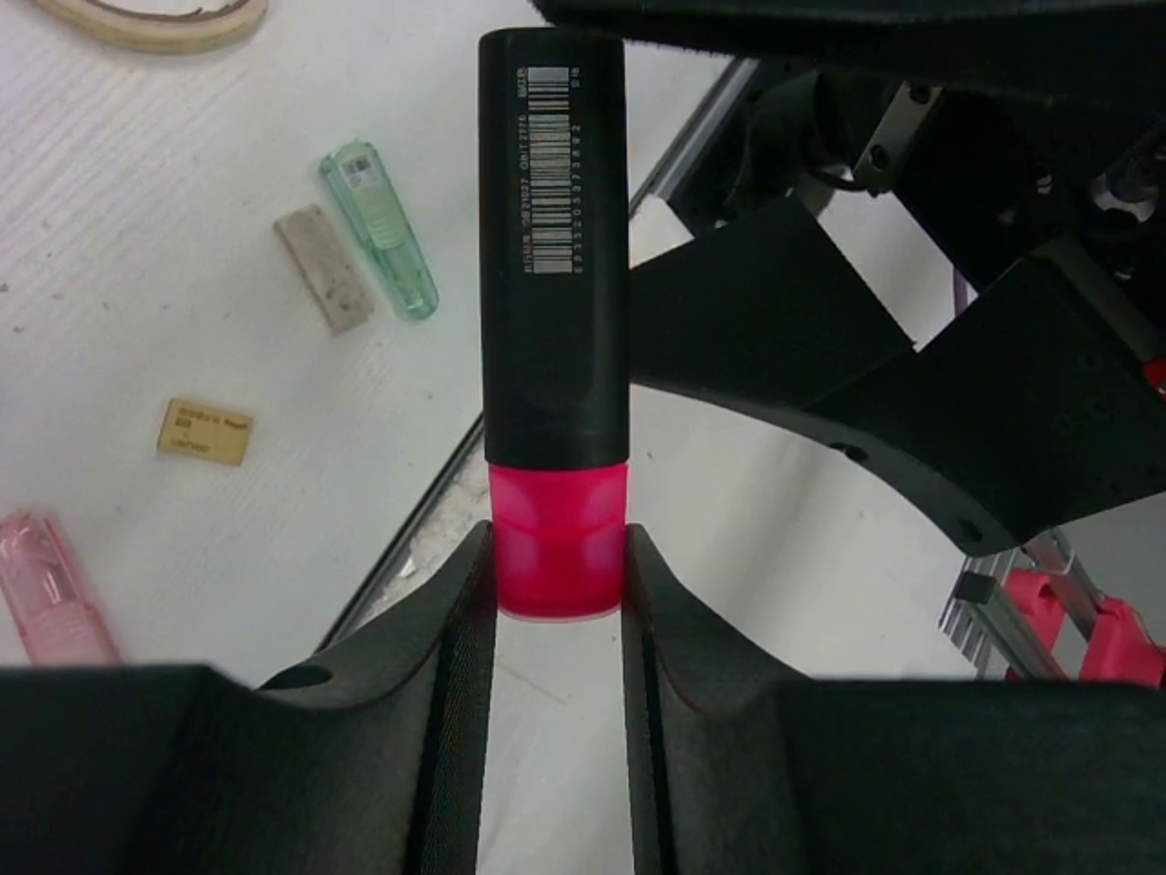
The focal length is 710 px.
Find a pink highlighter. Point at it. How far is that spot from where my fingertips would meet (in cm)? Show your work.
Where the fingertips would meet: pixel (555, 560), depth ≈ 14.8 cm
Pink highlighter: pixel (552, 126), depth ≈ 11.4 cm
Ahead = object depth − fingertip depth = 11.4 − 14.8 = -3.4 cm
Right of the fingertips ≈ 0.1 cm
Down from the fingertips ≈ -7.5 cm
Total distance = √(ahead² + right² + down²) = √((-3.4)² + 0.1² + (-7.5)²) = 8.2 cm
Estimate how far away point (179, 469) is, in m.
0.30
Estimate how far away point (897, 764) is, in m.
0.03
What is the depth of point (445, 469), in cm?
37.3
